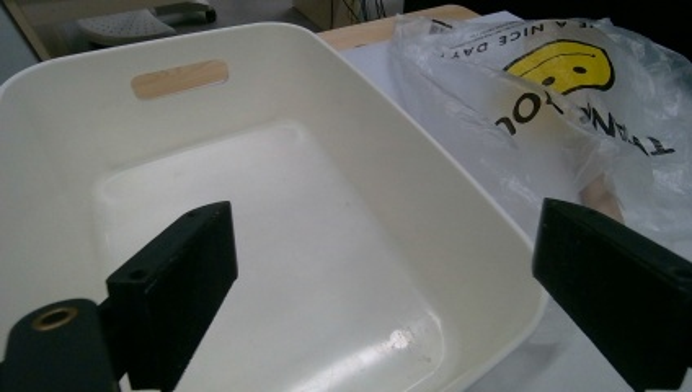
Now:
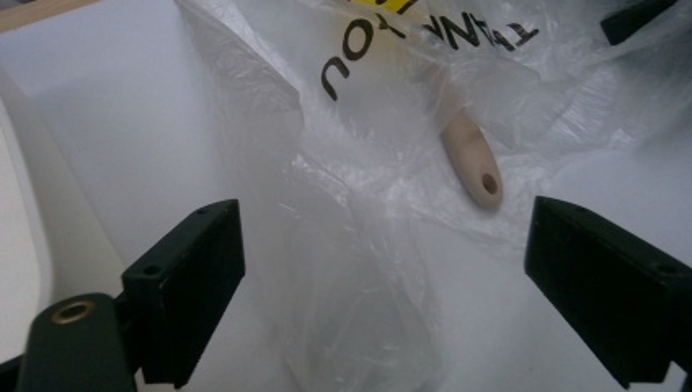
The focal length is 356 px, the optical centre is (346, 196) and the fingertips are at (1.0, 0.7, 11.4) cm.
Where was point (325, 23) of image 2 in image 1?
[501, 91]
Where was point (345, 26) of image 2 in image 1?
[517, 96]
